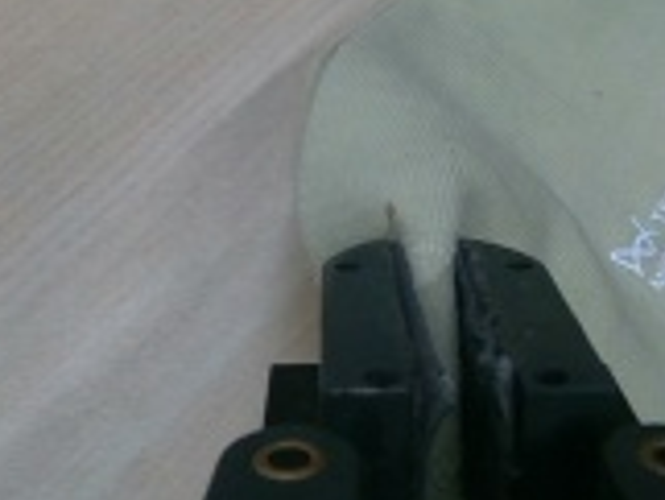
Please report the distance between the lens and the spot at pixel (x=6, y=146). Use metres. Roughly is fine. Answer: 0.15 metres
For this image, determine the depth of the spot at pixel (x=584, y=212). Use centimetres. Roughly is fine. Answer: 15 centimetres
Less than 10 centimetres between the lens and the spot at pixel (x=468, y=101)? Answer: nope
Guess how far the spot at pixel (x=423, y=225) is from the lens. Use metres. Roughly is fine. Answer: 0.12 metres
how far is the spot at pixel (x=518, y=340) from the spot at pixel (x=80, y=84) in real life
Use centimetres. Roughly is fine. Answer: 10 centimetres
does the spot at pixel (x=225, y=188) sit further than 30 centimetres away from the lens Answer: nope
